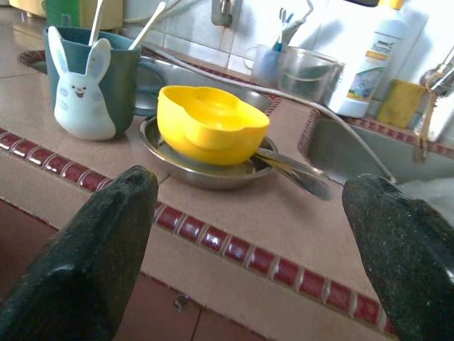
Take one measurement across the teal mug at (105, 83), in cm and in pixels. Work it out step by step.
Physical size ≈ 10.8 cm
Endpoints: (102, 32), (109, 137)
Size in the image = √((109 − 102)² + (137 − 32)²) = 105 px
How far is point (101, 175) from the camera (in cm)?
24.7
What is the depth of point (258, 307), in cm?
21.7
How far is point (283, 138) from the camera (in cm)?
41.6
